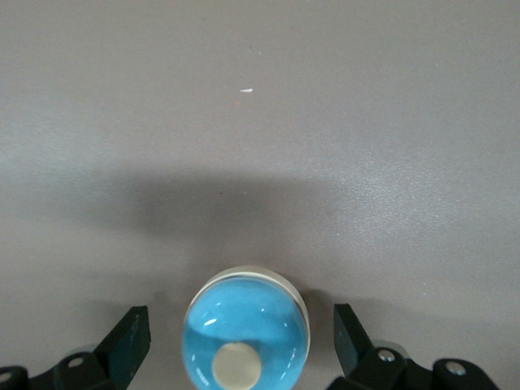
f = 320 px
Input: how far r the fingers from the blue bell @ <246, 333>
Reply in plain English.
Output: Straight-line range from the fingertips to the blue bell @ <246, 333>: 0.031 m.
